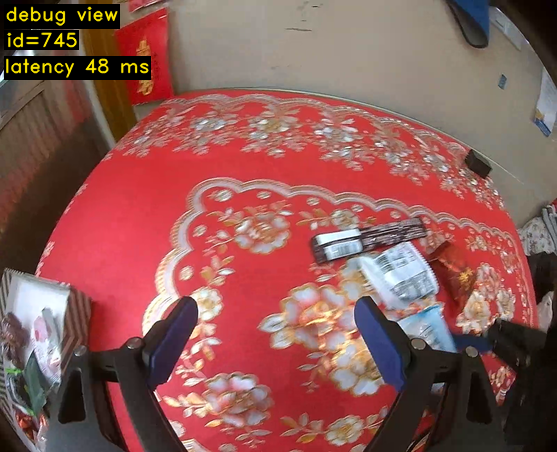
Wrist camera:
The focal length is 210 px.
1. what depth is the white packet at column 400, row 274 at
15.5 cm
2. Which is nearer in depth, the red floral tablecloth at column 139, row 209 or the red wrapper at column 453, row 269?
the red wrapper
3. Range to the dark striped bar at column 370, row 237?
18.7 cm
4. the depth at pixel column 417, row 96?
34.0 cm
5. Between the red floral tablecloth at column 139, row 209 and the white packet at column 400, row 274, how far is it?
27.1 cm
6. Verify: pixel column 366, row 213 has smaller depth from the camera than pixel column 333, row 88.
yes
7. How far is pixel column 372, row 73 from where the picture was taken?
33.1 cm
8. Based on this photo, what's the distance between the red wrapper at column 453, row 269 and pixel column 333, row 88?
44.0 cm
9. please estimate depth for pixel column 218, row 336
14.6 cm
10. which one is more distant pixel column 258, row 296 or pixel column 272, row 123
pixel column 272, row 123
